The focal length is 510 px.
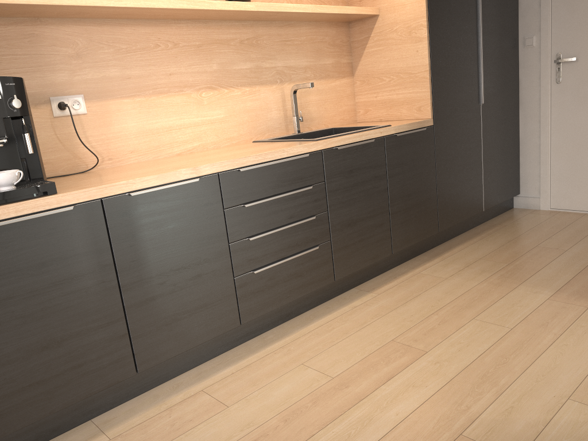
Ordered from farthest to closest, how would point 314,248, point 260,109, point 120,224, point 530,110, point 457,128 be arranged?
point 530,110 > point 457,128 > point 260,109 > point 314,248 > point 120,224

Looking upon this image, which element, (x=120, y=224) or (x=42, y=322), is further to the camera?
(x=120, y=224)

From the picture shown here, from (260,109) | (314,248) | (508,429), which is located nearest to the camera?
(508,429)

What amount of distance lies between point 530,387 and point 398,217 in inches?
54.2

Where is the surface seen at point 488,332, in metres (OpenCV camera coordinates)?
(0.84, 0.48, 2.19)

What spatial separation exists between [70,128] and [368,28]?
78.3 inches

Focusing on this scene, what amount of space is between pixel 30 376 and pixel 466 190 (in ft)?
9.32

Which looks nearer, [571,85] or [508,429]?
[508,429]

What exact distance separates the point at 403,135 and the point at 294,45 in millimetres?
866

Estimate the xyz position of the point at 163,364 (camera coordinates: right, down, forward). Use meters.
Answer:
(-0.53, 0.59, 2.08)

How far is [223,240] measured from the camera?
2162mm

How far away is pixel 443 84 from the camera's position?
3181 millimetres

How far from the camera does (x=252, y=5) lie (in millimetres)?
2551

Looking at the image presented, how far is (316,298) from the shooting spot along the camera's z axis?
2.66 metres

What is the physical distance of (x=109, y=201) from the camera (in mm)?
1809

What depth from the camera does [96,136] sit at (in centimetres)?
234

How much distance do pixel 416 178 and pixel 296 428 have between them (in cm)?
182

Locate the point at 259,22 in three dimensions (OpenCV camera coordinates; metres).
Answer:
(-0.20, -1.13, 2.90)

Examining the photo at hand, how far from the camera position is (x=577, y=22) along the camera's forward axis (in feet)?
11.5

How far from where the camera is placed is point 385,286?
2.82 m

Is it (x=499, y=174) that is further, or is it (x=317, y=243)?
(x=499, y=174)

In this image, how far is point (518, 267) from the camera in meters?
2.88

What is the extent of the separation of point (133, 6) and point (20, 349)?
1.42 metres
